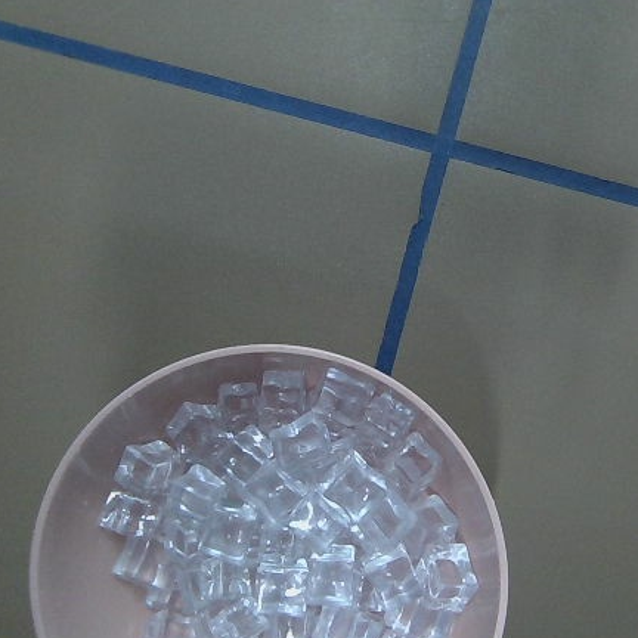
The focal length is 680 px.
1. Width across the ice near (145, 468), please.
25 millimetres.
